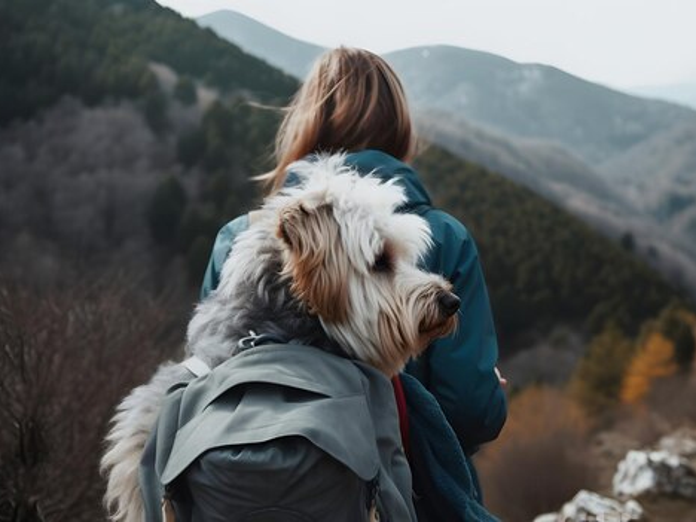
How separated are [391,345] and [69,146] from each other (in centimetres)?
5900

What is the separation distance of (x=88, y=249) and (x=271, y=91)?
29718 millimetres

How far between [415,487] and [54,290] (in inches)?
1115

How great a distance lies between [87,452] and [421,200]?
16.8m

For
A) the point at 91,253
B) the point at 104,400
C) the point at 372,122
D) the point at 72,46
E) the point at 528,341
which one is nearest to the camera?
the point at 372,122

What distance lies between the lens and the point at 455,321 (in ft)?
8.28

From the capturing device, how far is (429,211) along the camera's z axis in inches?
105

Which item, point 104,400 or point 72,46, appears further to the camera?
point 72,46

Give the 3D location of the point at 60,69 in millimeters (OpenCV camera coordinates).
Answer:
(-19599, -13081, 62696)

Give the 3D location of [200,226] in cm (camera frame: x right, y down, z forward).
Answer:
(-991, -229, 6128)

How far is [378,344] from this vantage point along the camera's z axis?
2395 millimetres

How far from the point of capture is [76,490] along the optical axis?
1688 cm

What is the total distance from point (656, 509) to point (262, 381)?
8730 millimetres

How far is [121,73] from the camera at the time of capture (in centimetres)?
6784

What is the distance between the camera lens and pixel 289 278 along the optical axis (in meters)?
2.39

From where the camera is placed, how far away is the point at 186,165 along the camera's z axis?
2643 inches

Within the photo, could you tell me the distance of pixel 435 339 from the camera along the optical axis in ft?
8.32

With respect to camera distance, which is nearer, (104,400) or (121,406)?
(121,406)

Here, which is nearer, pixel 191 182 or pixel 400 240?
pixel 400 240

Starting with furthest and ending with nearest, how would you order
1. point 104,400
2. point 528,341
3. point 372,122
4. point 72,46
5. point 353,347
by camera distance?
1. point 528,341
2. point 72,46
3. point 104,400
4. point 372,122
5. point 353,347

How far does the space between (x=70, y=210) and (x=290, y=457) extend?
54.0 m

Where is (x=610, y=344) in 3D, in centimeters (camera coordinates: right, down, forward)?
(1890, 600, 6468)

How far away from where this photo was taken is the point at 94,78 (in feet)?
215
